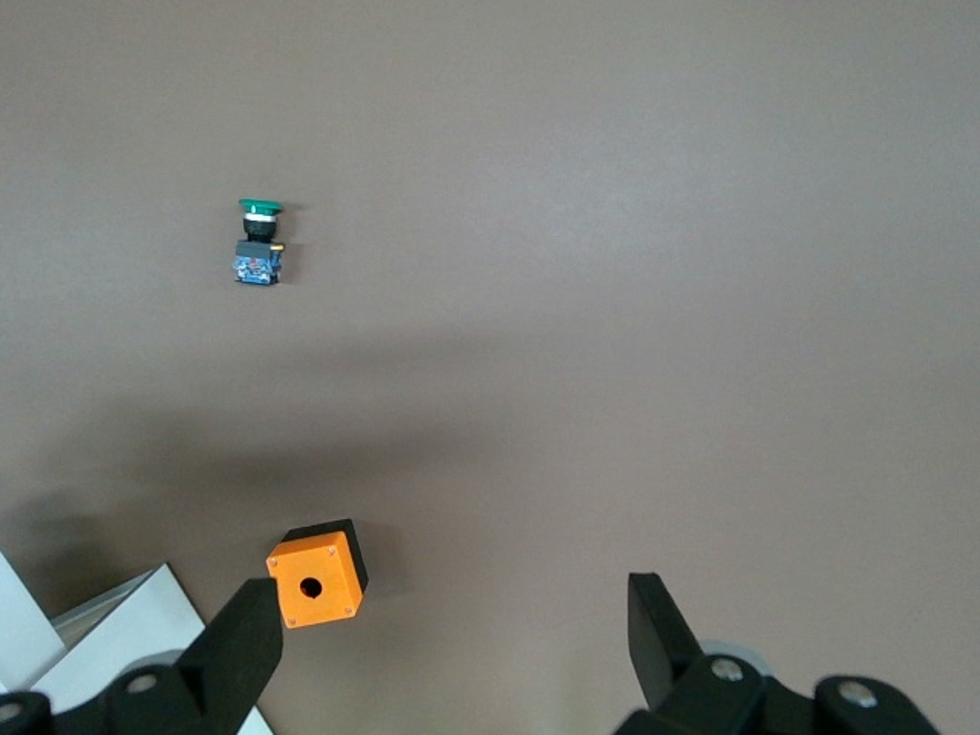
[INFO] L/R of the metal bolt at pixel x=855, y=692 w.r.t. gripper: right
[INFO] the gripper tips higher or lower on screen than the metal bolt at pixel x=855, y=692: higher
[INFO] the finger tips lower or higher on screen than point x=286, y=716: higher
